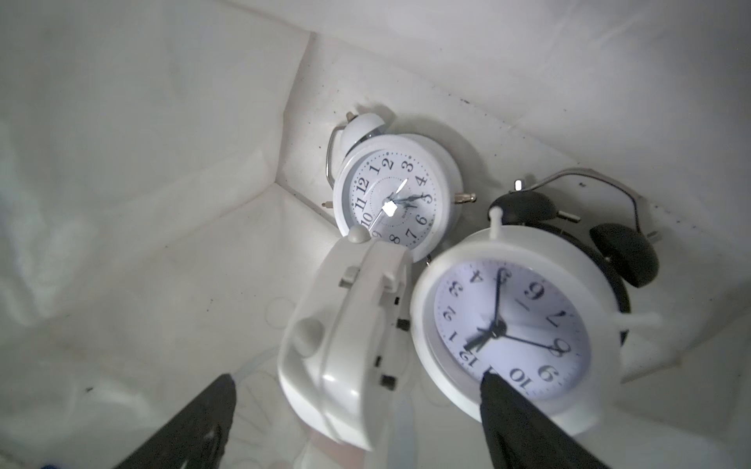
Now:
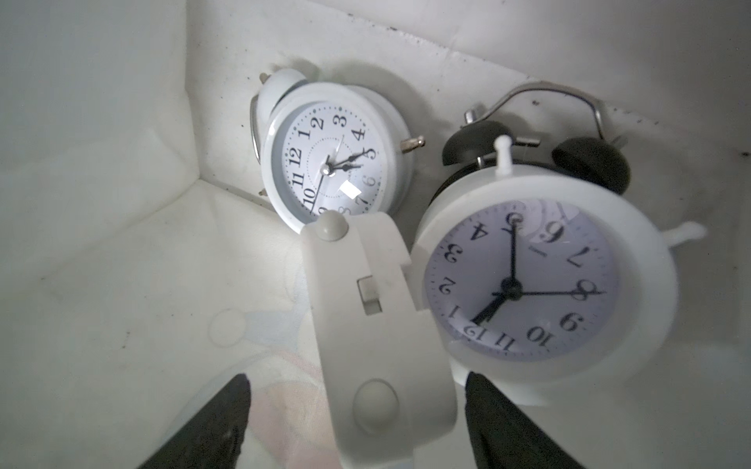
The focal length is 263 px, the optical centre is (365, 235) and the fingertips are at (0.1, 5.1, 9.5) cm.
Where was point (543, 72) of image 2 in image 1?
[591, 163]
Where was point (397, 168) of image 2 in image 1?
[449, 215]
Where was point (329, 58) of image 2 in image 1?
[406, 109]
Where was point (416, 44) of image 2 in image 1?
[483, 116]
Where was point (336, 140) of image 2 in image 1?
[401, 180]
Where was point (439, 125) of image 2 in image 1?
[491, 184]
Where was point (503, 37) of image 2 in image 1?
[561, 130]
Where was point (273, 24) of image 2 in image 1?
[365, 77]
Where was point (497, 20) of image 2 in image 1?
[558, 117]
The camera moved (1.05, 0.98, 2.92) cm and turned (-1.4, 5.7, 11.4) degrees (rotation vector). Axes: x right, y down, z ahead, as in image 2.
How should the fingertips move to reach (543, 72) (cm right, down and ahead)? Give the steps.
In image 1: (591, 163)
Lens distortion: small, but non-square pixels can throw off triangulation
Depth ≈ 10.9 cm
Right of the camera ≈ 7.4 cm
Down from the camera ≈ -6.3 cm
Offset = (right, down, depth) − fingertips = (7.4, -6.3, 10.9) − (0.1, 5.1, 9.5) = (7.3, -11.4, 1.4) cm
Would closing now pinch that exact spot? no
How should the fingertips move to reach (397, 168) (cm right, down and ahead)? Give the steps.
In image 1: (449, 215)
Lens distortion: small, but non-square pixels can throw off triangulation
Depth ≈ 13.0 cm
Right of the camera ≈ 1.6 cm
Down from the camera ≈ -3.1 cm
Offset = (right, down, depth) − fingertips = (1.6, -3.1, 13.0) − (0.1, 5.1, 9.5) = (1.5, -8.2, 3.5) cm
Would closing now pinch that exact spot? no
